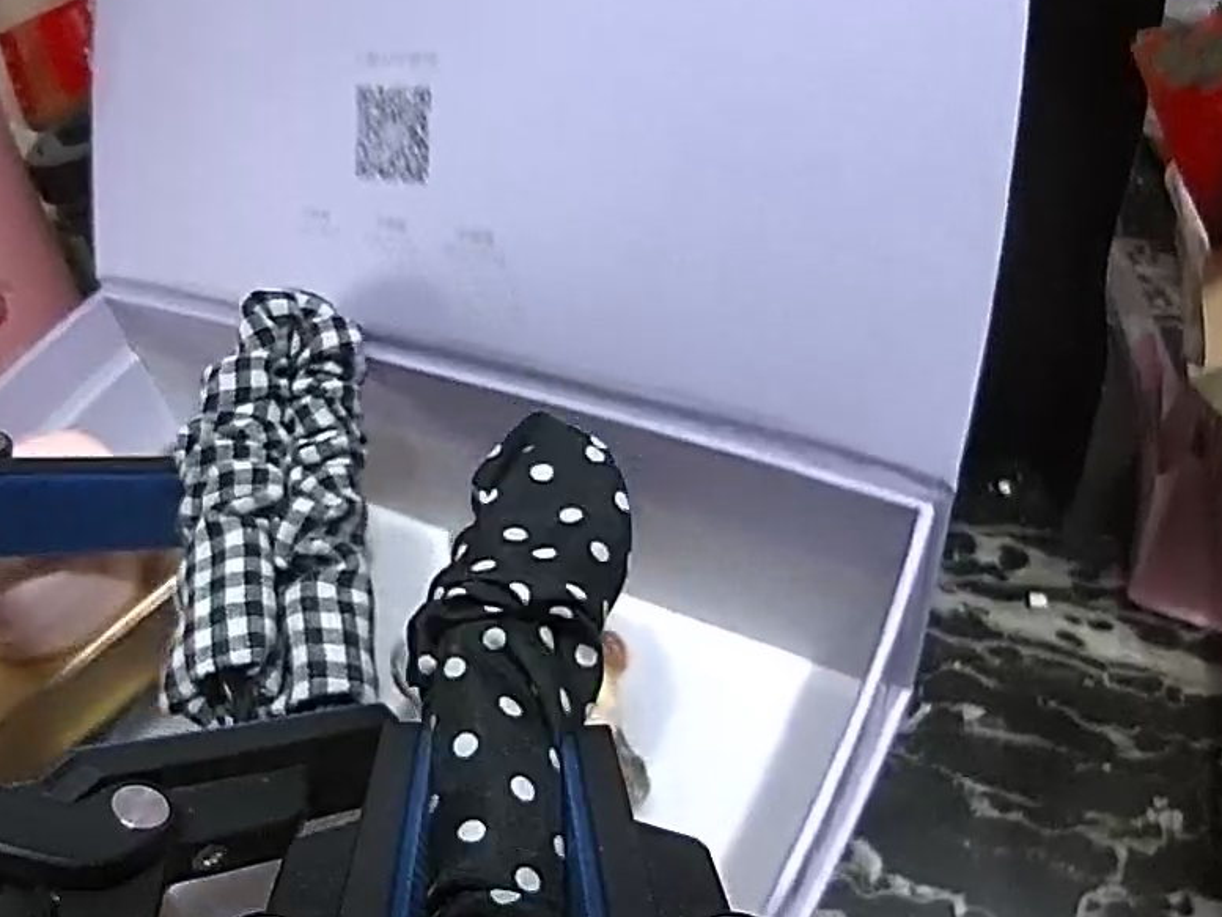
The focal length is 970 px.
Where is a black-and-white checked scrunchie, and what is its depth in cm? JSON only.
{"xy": [276, 604], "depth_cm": 15.5}
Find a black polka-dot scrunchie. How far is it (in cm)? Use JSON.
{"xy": [511, 626], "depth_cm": 12.3}
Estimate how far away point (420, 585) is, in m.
0.225
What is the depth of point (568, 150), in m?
0.158
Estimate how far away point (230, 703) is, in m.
0.143
